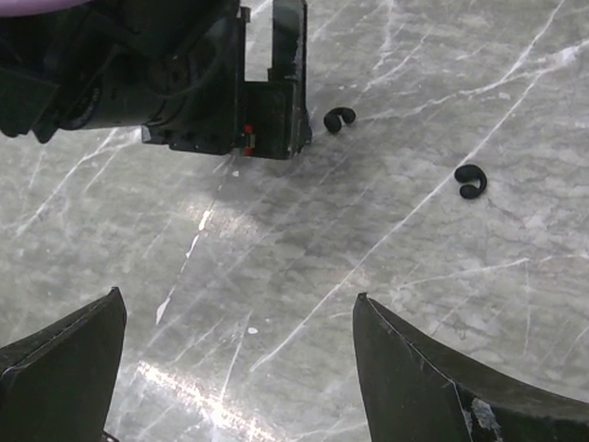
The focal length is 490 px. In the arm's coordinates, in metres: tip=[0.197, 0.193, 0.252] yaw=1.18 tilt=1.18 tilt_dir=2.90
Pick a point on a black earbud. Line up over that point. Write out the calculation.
Black earbud: at (470, 172)
Where the gripper would land: (356, 354)
Error right in the picture ≈ 0.095 m
Error up in the picture ≈ 0.135 m
Picture right, in the arm's axes = (cos(yaw), sin(yaw)) = (cos(1.18), sin(1.18)) = (0.381, 0.925)
Picture up, in the arm's axes = (-sin(yaw), cos(yaw)) = (-0.925, 0.381)
Move = error right · picture right + error up · picture up = 0.095 · (0.381, 0.925) + 0.135 · (-0.925, 0.381) = (-0.089, 0.139) m
Target = tip + move = (0.197, 0.193) + (-0.089, 0.139) = (0.108, 0.332) m
Length of the move = √((-0.089)² + 0.139²) = 0.165 m
Lined up before moving (within 0.02 m)? 0.165 ≥ 0.02, so no
